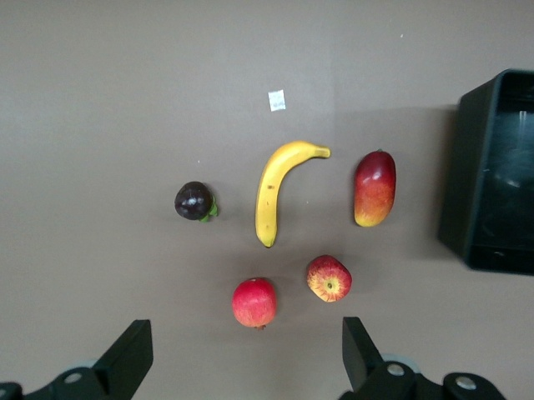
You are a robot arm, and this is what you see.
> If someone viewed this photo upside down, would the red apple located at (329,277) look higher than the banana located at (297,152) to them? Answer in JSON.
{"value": "yes"}
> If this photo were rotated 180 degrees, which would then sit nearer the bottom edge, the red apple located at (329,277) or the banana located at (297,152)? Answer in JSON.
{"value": "the banana"}
